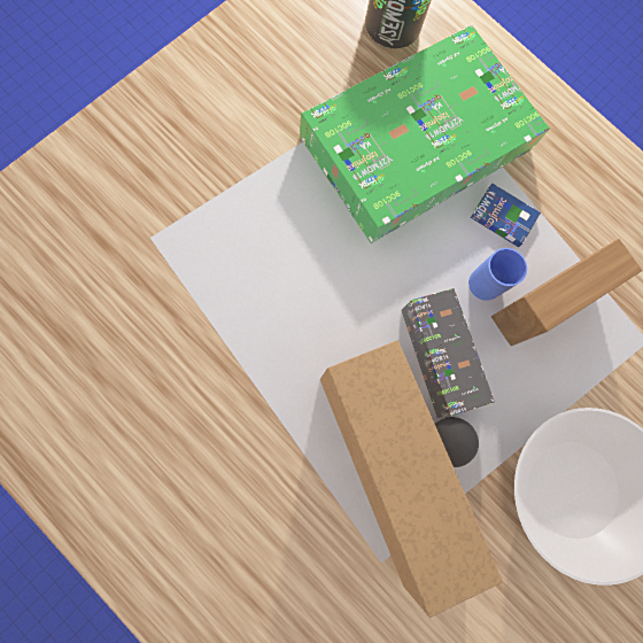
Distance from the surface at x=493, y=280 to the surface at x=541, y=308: 5.2 cm
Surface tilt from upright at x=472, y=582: 90°
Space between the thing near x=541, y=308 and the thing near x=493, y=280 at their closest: 1.3 cm
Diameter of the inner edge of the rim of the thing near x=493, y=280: 3.5 cm
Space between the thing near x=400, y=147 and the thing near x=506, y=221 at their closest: 1.2 cm
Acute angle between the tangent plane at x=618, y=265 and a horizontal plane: 0°
